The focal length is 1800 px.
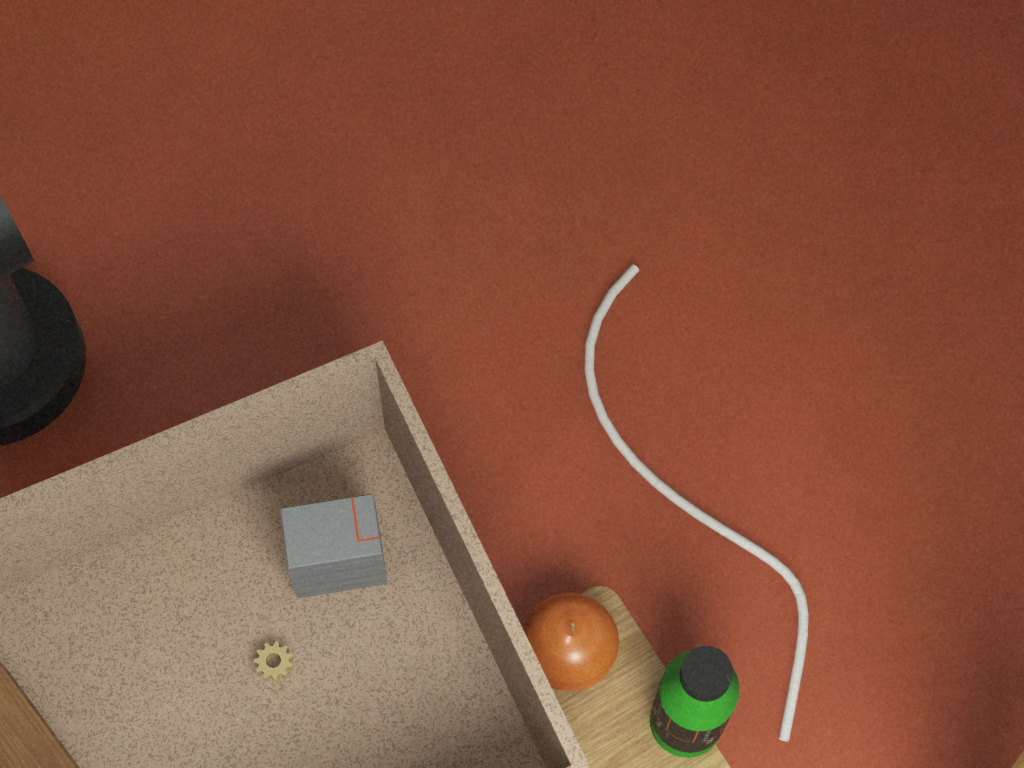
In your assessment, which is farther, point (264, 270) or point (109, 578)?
point (264, 270)

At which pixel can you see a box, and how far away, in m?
(333, 546), 1.131 m

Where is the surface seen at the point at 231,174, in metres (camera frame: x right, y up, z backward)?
(-0.206, 0.154, -1.319)

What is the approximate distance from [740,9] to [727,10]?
0.010 metres

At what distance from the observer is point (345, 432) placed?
47.51 inches

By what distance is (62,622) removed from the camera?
3.854ft

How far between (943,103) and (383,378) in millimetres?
507

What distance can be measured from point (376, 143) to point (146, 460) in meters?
0.341

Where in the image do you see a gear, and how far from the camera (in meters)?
(278, 669), 1.154 meters

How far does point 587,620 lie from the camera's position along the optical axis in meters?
1.124

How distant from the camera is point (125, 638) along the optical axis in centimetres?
117.1

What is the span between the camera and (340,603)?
1.182m

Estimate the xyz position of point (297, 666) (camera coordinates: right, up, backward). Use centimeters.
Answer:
(-13.9, -18.3, -116.4)

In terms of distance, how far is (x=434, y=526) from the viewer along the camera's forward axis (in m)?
1.187

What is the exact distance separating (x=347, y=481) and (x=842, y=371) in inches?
13.93

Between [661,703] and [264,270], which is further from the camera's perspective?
[264,270]

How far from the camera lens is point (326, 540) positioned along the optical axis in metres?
1.132

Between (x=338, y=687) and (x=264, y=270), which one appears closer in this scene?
(x=338, y=687)

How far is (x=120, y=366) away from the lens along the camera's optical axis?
125.5 centimetres
